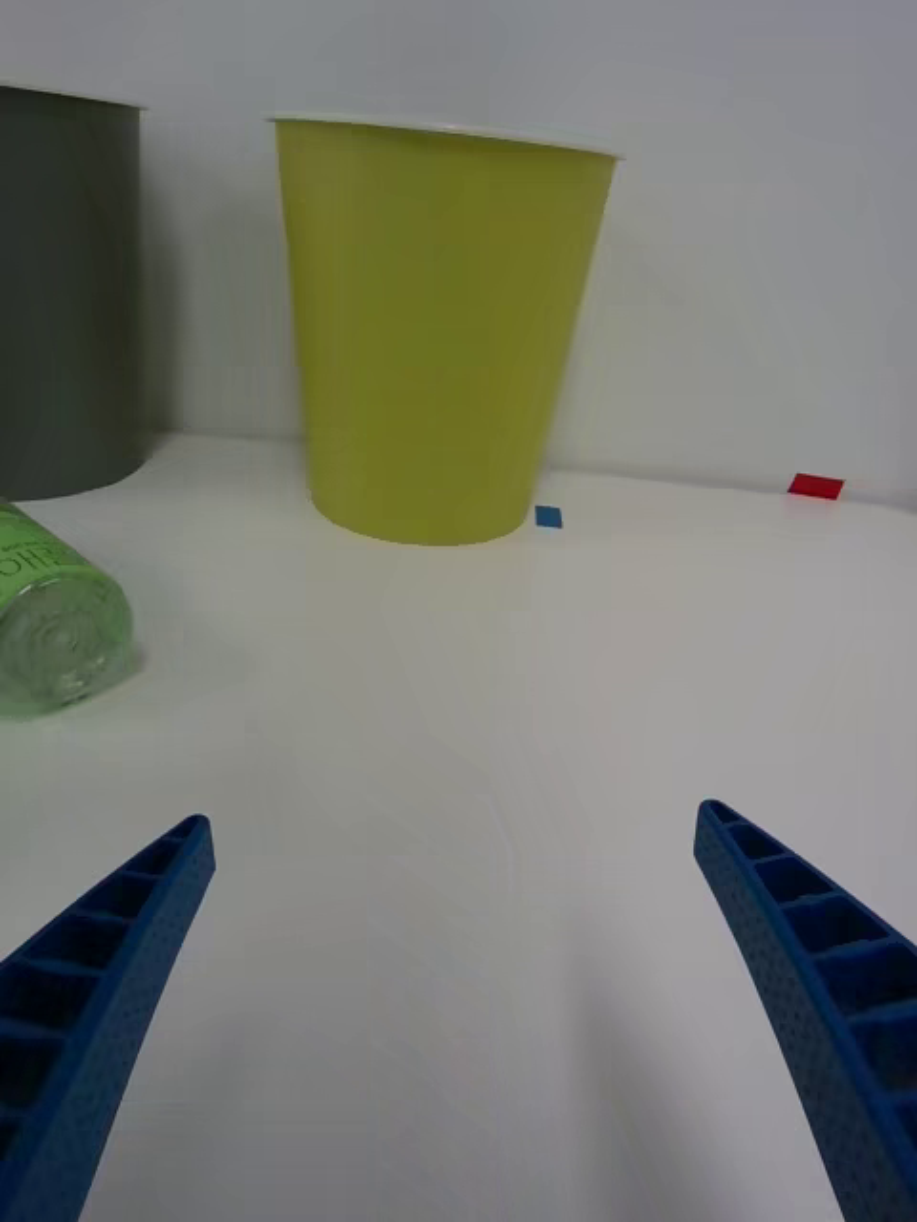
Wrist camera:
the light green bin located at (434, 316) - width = 16.7 cm.
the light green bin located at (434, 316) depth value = 40.3 cm.
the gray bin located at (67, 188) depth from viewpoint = 41.6 cm.
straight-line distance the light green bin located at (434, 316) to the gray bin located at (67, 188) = 22.1 cm.
